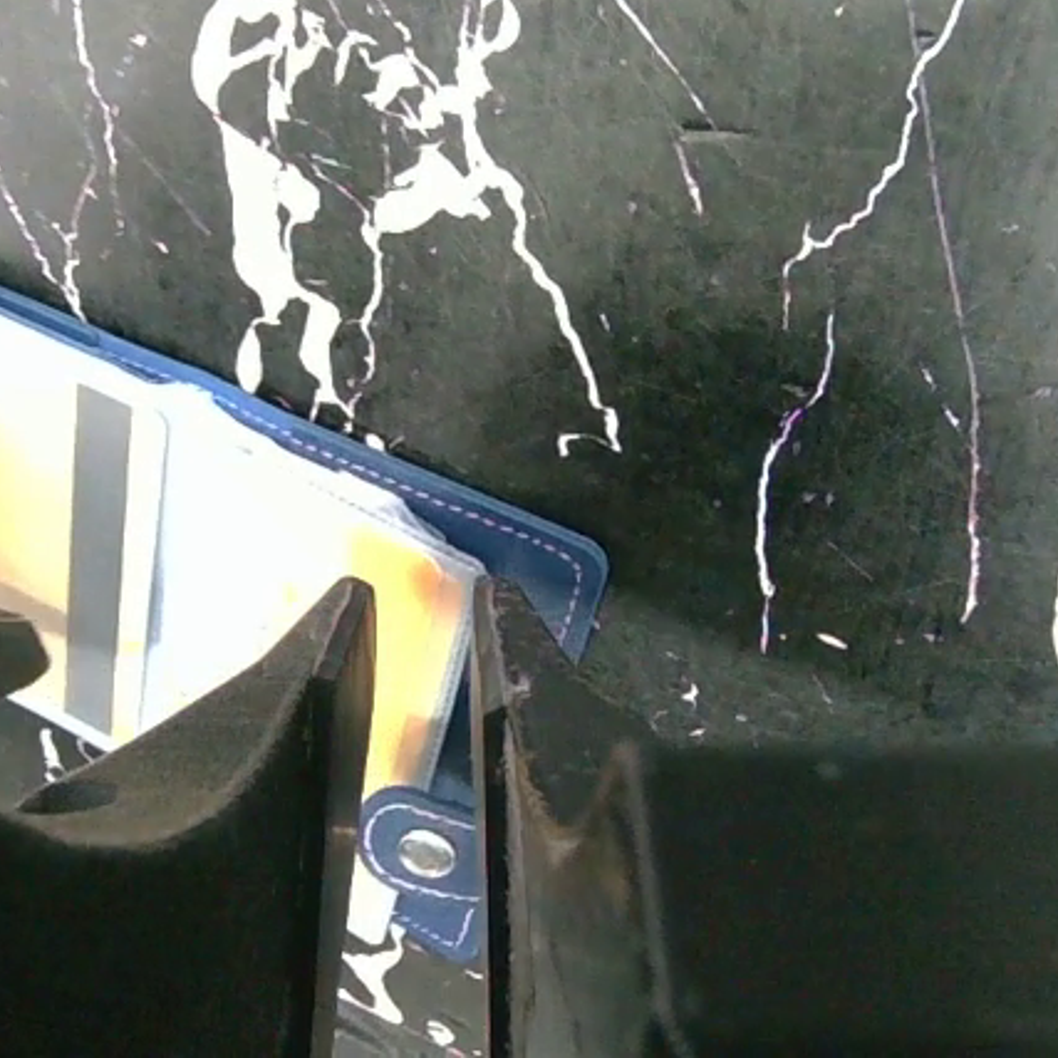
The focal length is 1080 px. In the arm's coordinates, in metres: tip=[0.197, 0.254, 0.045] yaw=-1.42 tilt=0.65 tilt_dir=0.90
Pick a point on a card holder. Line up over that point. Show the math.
Card holder: at (533, 551)
Where the gripper would land: (507, 515)
Offset right in the image ≈ 0.004 m
Offset up in the image ≈ -0.006 m
Image right, in the arm's axes = (cos(yaw), sin(yaw)) = (cos(-1.42), sin(-1.42)) = (0.150, -0.989)
Image up, in the arm's axes = (-sin(yaw), cos(yaw)) = (0.989, 0.150)
Move = offset right * image right + offset up * image up = 0.004 * (0.150, -0.989) + (-0.006) * (0.989, 0.150) = (-0.005, -0.005) m
New position = tip + move = (0.197, 0.254) + (-0.005, -0.005) = (0.192, 0.249) m
Distance to move = sqrt((-0.005)^2 + (-0.005)^2) = 0.007 m
Lined up before moving (within 0.02 m)? 0.007 < 0.02, so yes
